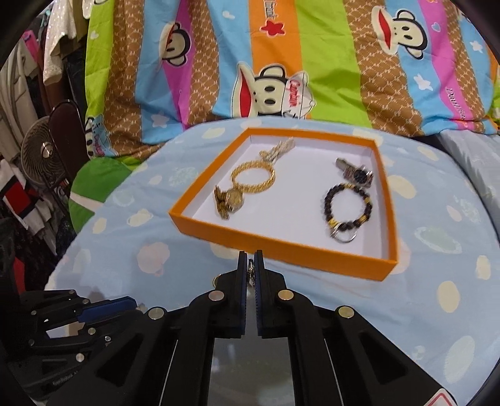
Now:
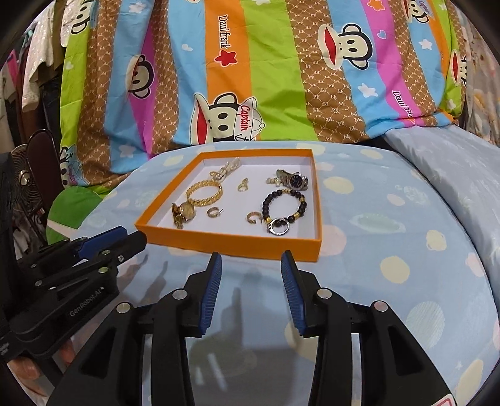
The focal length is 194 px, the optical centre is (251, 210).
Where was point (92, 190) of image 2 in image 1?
[120, 161]
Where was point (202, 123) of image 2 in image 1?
[245, 95]
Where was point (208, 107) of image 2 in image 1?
[254, 78]
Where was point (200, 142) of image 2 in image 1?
[243, 115]
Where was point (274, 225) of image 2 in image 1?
[339, 229]
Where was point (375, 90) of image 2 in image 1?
[430, 83]
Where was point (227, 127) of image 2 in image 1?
[274, 101]
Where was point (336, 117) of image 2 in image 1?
[393, 106]
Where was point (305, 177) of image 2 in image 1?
[370, 173]
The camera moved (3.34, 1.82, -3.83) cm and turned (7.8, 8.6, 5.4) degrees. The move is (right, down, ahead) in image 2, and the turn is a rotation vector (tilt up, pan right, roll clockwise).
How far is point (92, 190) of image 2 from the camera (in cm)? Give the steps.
In image 1: (120, 161)
Lens distortion: too large to triangulate
Depth ≈ 48.2 cm
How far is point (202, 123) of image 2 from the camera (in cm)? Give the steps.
In image 1: (245, 95)
Lens distortion: too large to triangulate
Depth ≈ 50.9 cm
